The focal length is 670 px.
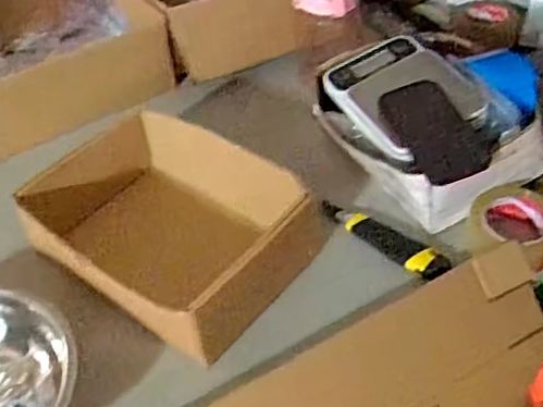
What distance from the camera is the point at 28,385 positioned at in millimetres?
679

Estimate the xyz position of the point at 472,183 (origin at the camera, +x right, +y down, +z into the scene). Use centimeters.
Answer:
(25.1, -2.5, 82.9)

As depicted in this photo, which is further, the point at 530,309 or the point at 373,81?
the point at 373,81

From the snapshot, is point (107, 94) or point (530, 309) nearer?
point (530, 309)

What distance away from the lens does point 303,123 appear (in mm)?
1128

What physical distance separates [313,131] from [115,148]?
0.352 meters

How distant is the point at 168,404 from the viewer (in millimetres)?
719

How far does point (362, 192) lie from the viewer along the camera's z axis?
0.940m

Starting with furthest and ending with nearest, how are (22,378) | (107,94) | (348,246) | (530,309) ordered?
(107,94) > (348,246) > (530,309) > (22,378)

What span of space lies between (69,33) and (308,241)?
644 millimetres

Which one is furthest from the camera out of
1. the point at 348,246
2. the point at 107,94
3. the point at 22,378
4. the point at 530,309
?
the point at 107,94

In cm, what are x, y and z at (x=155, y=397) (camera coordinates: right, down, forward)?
(-12.3, 20.6, 71.7)

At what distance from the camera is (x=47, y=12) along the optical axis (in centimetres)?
115.7

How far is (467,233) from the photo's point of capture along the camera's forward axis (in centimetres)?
83.9

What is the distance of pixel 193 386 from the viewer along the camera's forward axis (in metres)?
0.721

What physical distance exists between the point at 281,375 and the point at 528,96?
1.683ft

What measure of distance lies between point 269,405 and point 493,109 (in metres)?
0.480

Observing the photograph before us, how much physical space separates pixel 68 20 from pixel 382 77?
58.1 centimetres

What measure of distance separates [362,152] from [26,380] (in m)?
0.484

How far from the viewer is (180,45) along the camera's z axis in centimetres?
107.0

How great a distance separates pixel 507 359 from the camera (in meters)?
0.790

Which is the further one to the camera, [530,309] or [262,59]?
[262,59]

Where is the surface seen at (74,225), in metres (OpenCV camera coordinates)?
(-0.257, 0.029, 0.884)
